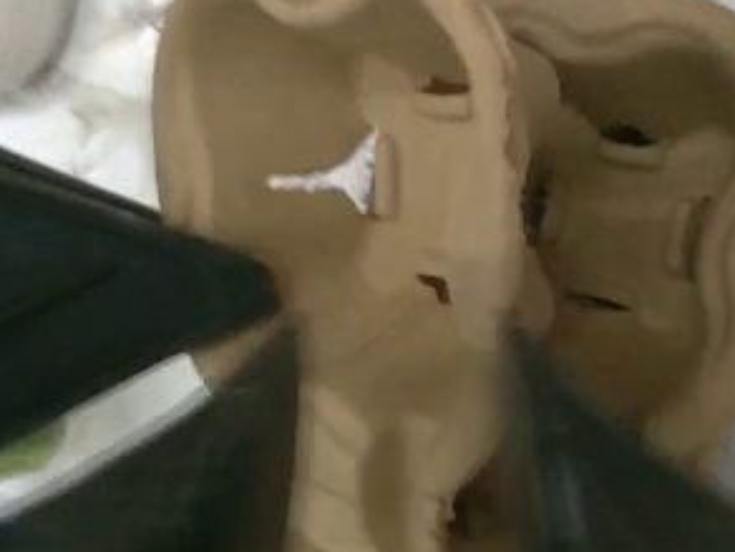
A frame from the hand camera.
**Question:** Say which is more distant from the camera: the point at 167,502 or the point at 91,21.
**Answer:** the point at 91,21

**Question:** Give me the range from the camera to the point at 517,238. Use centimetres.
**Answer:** 15.9 cm

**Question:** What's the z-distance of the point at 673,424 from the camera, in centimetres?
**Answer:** 21.2 cm

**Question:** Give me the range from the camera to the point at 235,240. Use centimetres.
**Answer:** 22.4 cm

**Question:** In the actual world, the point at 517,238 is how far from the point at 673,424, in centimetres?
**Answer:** 7.8 cm

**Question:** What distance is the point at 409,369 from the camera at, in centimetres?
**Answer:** 21.1 cm

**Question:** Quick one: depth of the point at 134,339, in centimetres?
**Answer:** 21.8 cm

